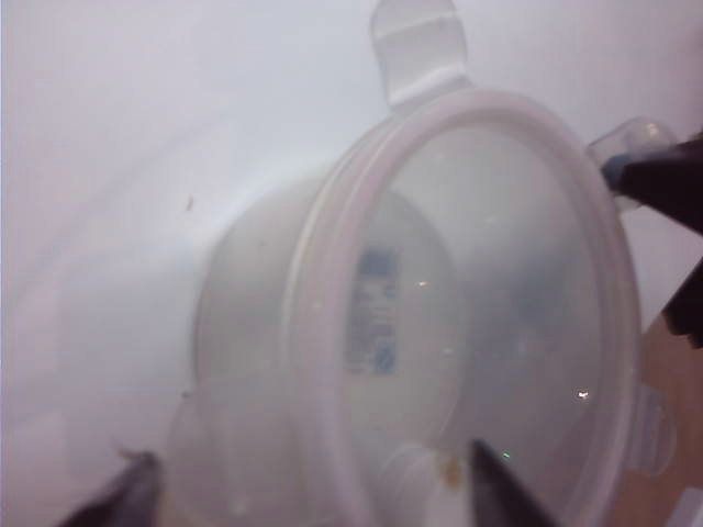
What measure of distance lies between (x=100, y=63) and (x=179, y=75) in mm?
24

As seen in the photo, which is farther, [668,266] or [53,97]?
[668,266]

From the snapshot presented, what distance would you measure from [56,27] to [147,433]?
12.1 cm

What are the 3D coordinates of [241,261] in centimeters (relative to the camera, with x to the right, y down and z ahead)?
(-4.2, -0.1, 17.5)

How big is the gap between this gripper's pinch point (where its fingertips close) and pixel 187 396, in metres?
0.081

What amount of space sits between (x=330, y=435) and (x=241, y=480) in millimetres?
78

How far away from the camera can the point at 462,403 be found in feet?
0.804

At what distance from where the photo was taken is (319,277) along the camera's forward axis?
0.367ft

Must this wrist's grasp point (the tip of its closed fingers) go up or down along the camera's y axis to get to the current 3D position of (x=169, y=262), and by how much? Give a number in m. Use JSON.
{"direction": "up", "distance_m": 0.039}

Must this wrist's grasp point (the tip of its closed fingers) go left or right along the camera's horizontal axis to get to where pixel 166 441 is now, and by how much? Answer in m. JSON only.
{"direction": "left", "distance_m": 0.051}

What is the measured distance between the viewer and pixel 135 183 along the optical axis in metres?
0.154

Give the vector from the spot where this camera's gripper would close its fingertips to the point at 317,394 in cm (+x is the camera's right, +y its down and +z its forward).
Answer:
(0.0, -1.0, 1.1)

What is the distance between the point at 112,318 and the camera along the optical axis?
0.486ft

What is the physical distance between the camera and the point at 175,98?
0.163 metres

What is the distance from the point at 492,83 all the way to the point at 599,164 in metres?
0.104

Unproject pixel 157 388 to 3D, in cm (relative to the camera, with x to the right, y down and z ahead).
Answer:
(-6.3, 3.8, 15.6)

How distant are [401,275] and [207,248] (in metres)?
0.091

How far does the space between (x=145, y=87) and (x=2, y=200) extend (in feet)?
0.175

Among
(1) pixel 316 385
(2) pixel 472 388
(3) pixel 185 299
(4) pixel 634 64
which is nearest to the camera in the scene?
(1) pixel 316 385

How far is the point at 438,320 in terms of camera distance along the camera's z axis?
23.9cm

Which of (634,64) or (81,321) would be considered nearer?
(81,321)

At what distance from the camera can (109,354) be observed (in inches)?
5.79

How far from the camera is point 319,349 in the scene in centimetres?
10.7

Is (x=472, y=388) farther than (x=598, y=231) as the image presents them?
Yes

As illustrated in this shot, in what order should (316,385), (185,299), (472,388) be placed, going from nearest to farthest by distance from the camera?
(316,385) < (185,299) < (472,388)

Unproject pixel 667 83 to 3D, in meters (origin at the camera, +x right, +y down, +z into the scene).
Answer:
(0.270, -0.160, 0.441)

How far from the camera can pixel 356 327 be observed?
0.680 feet
